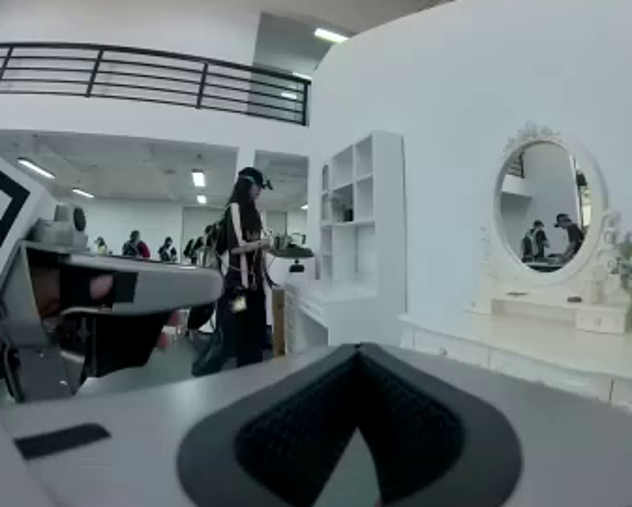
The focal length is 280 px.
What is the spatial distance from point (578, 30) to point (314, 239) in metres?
2.782

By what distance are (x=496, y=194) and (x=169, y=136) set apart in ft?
11.754

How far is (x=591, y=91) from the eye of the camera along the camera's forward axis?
67.5cm

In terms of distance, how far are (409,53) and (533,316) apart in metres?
1.934

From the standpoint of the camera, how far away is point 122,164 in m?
4.183

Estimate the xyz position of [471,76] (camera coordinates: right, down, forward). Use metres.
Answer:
(0.855, -0.970, 1.222)

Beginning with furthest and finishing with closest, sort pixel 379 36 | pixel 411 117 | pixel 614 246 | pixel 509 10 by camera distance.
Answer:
pixel 379 36, pixel 411 117, pixel 509 10, pixel 614 246

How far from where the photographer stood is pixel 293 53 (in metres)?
3.997

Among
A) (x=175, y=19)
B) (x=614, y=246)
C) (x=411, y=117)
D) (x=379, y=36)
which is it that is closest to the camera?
(x=614, y=246)

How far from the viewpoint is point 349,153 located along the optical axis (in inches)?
84.84

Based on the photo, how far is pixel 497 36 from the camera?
1022 mm

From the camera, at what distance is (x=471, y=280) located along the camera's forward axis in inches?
52.70

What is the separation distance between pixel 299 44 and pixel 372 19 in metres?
1.435

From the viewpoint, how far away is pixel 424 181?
65.00 inches

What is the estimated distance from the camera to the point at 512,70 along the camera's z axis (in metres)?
0.987

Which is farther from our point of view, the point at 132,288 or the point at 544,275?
the point at 544,275

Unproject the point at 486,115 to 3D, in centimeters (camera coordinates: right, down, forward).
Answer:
(86.9, -68.8, 116.8)

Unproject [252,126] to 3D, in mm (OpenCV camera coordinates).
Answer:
(-877, -1632, 3479)

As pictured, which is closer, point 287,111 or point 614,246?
point 614,246

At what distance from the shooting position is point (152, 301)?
183 millimetres

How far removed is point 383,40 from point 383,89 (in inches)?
20.90

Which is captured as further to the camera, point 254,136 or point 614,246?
point 254,136

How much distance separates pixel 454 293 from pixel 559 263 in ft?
1.998
